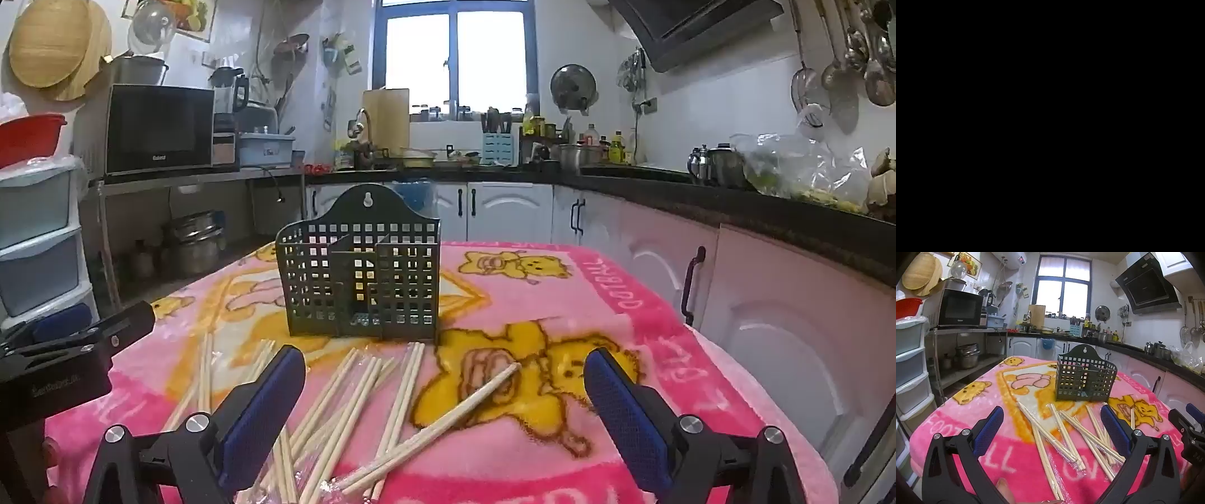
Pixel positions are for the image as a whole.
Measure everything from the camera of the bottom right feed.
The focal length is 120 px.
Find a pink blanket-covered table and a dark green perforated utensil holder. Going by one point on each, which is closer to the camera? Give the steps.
Pink blanket-covered table: pixel (954, 422), depth ~ 17.8 cm
Dark green perforated utensil holder: pixel (1084, 376), depth ~ 33.2 cm
Comparison: 17.8 < 33.2
Closer: pink blanket-covered table
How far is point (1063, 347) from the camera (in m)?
1.568
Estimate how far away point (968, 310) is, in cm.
62.7
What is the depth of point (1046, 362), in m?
0.776
